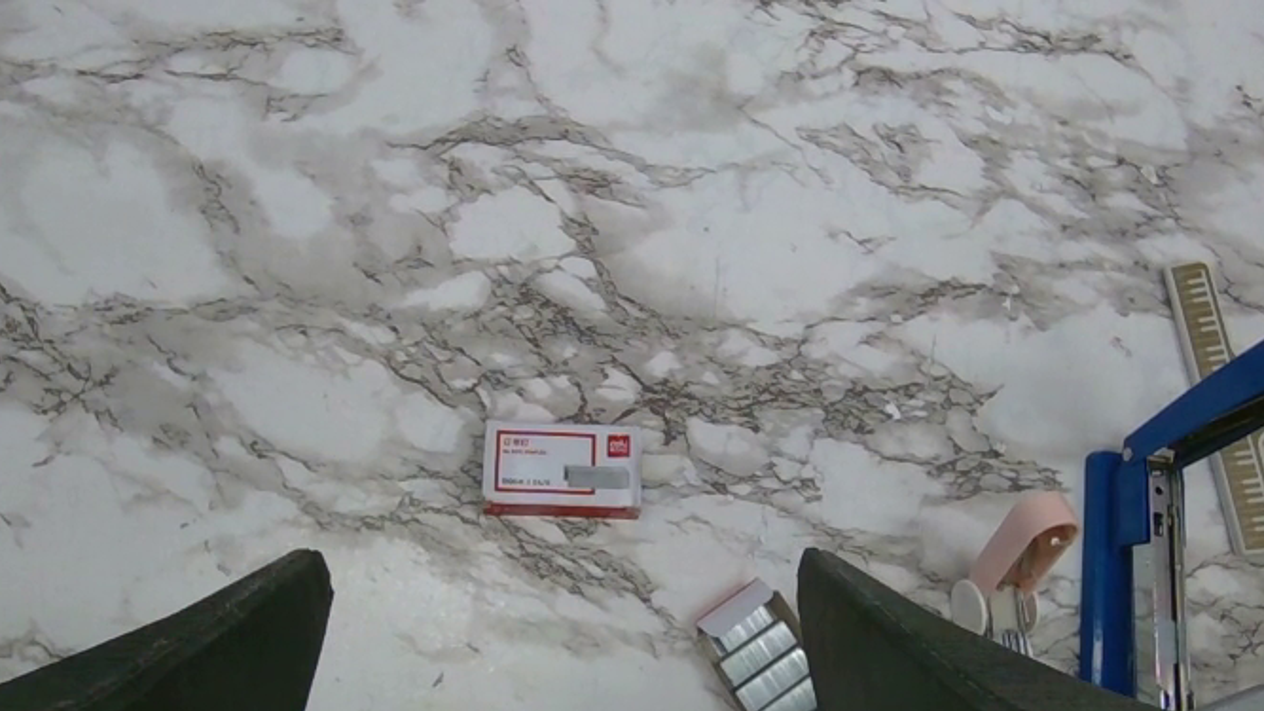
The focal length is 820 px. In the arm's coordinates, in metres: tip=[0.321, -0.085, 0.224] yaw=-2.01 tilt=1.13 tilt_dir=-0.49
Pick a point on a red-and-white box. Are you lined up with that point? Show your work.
Red-and-white box: pixel (561, 469)
Going straight down, the gripper lands at: (529, 632)
Gap right in the image: about 0.012 m
Gap up in the image: about 0.068 m
Image right, in the arm's axes = (cos(yaw), sin(yaw)) = (cos(-2.01), sin(-2.01)) = (-0.425, -0.905)
Image up, in the arm's axes = (-sin(yaw), cos(yaw)) = (0.905, -0.425)
Move = gap right * image right + gap up * image up = 0.012 * (-0.425, -0.905) + 0.068 * (0.905, -0.425) = (0.056, -0.040) m
Target = tip + move = (0.321, -0.085) + (0.056, -0.040) = (0.377, -0.125) m
Distance to move = sqrt(0.056^2 + (-0.040)^2) = 0.069 m
Lined up (within 0.02 m)? 0.069 >= 0.02, so no
